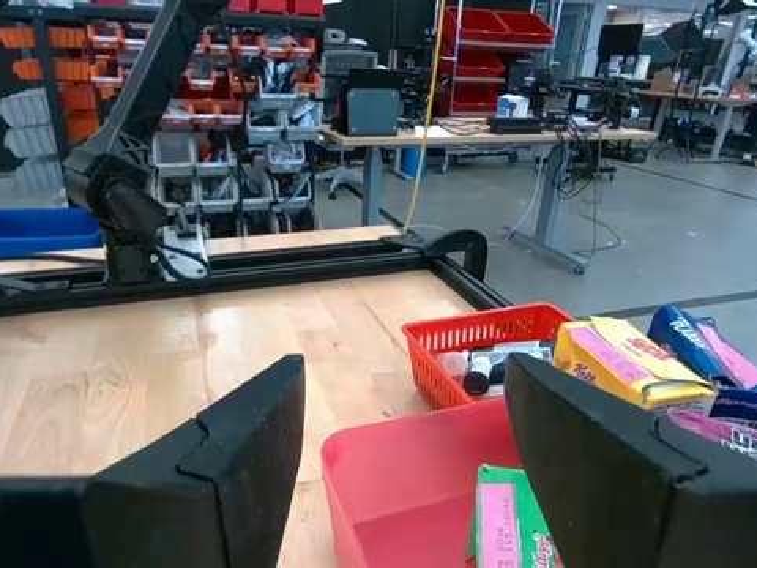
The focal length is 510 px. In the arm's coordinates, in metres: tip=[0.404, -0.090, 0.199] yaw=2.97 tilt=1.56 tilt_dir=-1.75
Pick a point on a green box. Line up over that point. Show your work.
Green box: at (510, 518)
Spot straight below the gripper: below the image
Error right in the image ≈ 0.044 m
Error up in the image ≈ 0.037 m
Image right, in the arm's axes = (cos(yaw), sin(yaw)) = (cos(2.97), sin(2.97)) = (-0.985, 0.171)
Image up, in the arm's axes = (-sin(yaw), cos(yaw)) = (-0.171, -0.985)
Move = error right * image right + error up * image up = 0.044 * (-0.985, 0.171) + 0.037 * (-0.171, -0.985) = (-0.050, -0.029) m
Goal = tip + move = (0.404, -0.090) + (-0.050, -0.029) = (0.354, -0.119) m
Length of the move = sqrt((-0.050)^2 + (-0.029)^2) = 0.058 m
Already lined up (within 0.02 m)? 0.058 >= 0.02, so no
